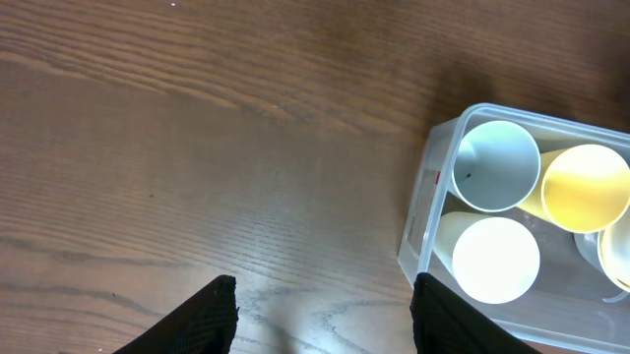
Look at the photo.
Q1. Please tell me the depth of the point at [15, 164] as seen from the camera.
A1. Looks like 34.4 centimeters.

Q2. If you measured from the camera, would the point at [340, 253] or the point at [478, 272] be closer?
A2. The point at [478, 272].

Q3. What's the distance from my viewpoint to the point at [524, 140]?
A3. It's 27.0 centimeters away.

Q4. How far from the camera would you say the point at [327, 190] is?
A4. Somewhere near 35.7 centimeters.

